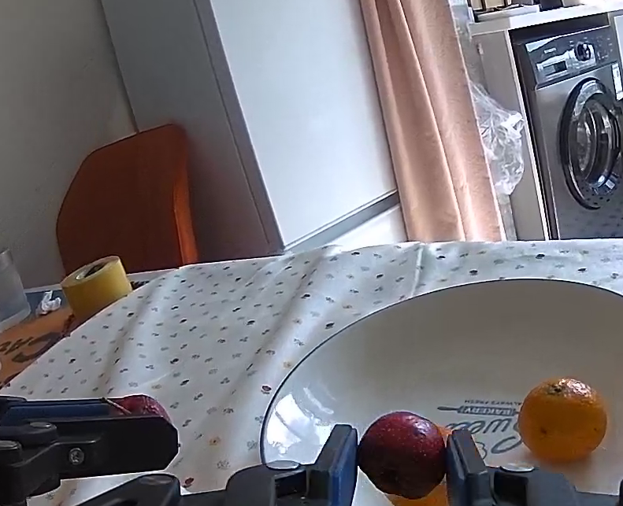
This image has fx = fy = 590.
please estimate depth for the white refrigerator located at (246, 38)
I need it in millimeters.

1084 millimeters

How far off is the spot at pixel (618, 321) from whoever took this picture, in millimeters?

280 millimeters

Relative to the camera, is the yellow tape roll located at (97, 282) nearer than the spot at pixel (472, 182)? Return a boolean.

true

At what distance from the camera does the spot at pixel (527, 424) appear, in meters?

0.239 meters

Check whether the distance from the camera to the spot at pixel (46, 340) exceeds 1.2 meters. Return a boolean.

false

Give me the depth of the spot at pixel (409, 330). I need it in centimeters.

35.1 centimeters

